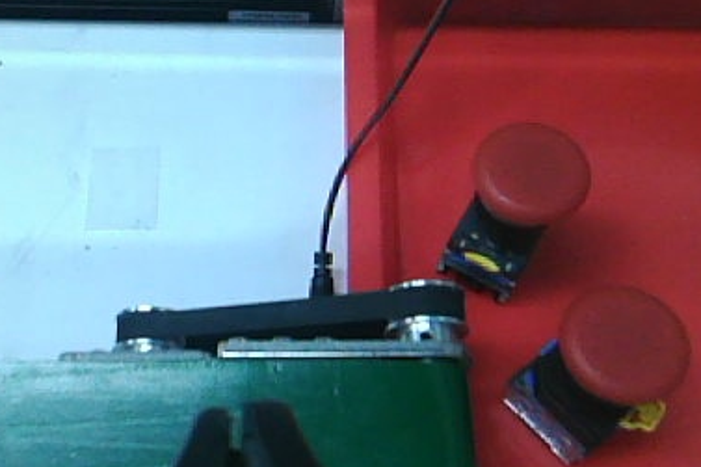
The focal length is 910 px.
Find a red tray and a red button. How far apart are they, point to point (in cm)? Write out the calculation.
Red tray: at (692, 73), depth ≈ 40.7 cm
Red button: at (530, 166), depth ≈ 30.4 cm
Gap in the image plane ≈ 11.4 cm
Depth gap = 40.7 - 30.4 = 10.3 cm
Straight-line distance = √(gap in the image plane² + depth gap²) = √(11.4² + 10.3²) = 15.4 cm
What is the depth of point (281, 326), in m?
0.30
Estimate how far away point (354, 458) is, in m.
0.27
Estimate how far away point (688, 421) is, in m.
0.34
